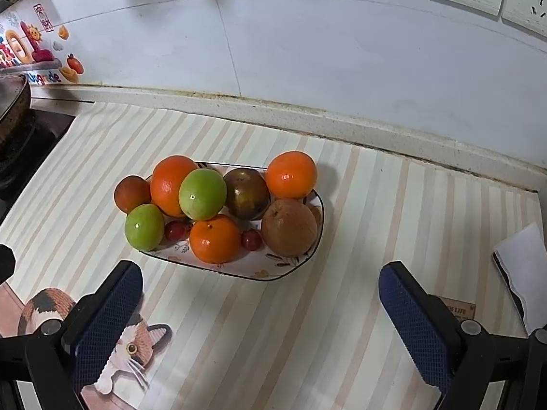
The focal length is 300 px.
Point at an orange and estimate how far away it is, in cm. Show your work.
Position in the image: (292, 173)
Endpoints: (265, 175), (316, 175)
Apparent span = 316 − 265 = 51 px
True span ≈ 6.4 cm
Depth = focal length × true span / apparent span = 300 × 6.4 / 51 = 37.6 cm
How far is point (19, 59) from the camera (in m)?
0.669
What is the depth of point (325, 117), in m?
0.451
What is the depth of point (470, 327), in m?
0.065
